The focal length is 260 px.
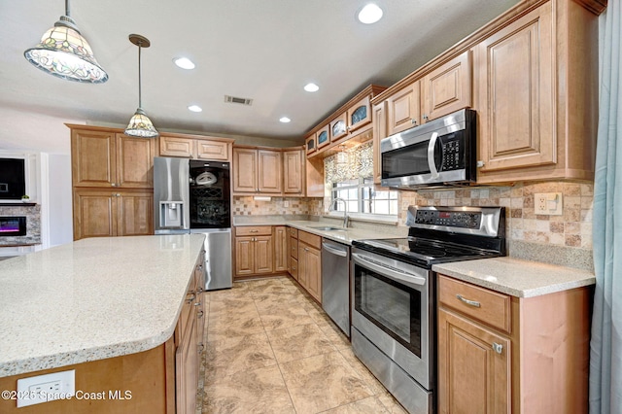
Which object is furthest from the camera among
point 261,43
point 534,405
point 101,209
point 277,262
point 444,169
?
point 277,262

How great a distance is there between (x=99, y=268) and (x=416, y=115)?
212 cm

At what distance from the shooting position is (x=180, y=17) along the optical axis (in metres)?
1.68

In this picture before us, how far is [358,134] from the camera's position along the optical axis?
270 cm

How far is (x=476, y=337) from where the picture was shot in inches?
47.1

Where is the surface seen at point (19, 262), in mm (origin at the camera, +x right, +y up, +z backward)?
(-1540, -296, -1395)

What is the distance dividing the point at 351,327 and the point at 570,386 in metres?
1.37

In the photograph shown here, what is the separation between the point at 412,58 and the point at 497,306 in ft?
6.43

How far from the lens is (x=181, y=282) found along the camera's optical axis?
108 centimetres

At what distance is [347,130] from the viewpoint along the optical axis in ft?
9.41

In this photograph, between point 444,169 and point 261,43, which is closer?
point 444,169

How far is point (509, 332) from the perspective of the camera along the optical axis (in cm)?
107

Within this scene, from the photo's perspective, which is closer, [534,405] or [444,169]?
[534,405]

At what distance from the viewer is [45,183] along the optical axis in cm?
591

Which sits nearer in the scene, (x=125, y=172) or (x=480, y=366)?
(x=480, y=366)

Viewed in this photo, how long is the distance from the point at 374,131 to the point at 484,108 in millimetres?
981

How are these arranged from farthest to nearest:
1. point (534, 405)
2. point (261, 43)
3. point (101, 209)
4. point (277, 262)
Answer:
point (277, 262) > point (101, 209) > point (261, 43) > point (534, 405)

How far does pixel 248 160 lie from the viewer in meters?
4.25

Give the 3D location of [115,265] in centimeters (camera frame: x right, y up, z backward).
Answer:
(-100, -30, -134)

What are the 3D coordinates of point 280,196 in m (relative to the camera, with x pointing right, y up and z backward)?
(-0.53, 0.18, -4.59)

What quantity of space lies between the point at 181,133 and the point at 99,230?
5.55 feet

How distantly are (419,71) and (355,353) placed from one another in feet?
7.15

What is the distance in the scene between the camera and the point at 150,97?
2916 mm
